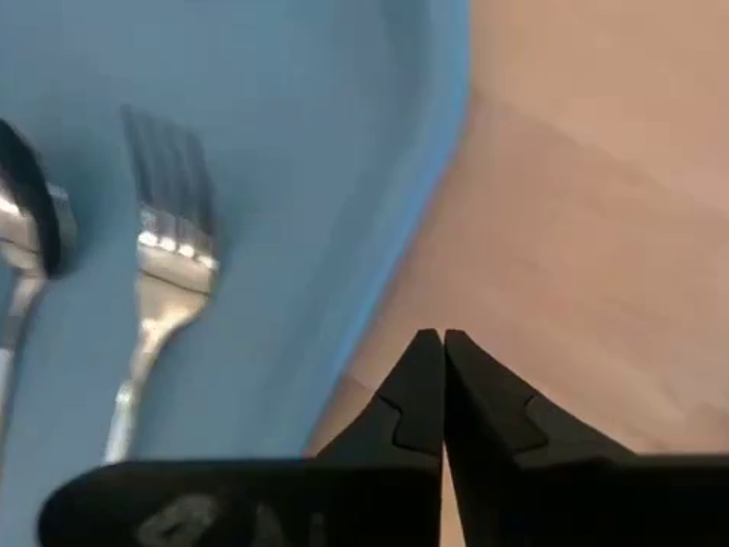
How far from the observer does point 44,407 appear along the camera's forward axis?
182 millimetres

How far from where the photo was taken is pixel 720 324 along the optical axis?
12.8cm

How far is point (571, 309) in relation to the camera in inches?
5.42

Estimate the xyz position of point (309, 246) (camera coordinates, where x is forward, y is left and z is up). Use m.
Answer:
(0.155, 0.017, 0.008)

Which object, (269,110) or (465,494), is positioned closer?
(465,494)

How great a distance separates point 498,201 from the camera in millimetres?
141

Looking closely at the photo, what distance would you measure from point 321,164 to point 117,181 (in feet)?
0.231

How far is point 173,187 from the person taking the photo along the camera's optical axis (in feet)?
0.530

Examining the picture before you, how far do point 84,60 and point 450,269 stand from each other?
0.457ft

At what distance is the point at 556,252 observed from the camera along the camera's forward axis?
13.8 cm

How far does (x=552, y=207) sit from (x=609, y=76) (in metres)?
0.039

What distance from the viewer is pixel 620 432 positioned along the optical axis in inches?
5.37

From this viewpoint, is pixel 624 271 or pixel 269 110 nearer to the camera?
pixel 624 271

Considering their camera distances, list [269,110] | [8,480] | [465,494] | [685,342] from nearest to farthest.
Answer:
[465,494], [685,342], [269,110], [8,480]

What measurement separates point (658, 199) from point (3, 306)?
0.713ft

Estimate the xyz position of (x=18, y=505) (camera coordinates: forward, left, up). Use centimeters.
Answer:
(18.8, 12.6, -8.5)

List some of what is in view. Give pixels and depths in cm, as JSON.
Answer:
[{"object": "fork", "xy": [172, 228], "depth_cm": 16.1}, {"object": "spoon", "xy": [9, 205], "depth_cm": 14.8}]

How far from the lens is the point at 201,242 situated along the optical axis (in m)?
0.161
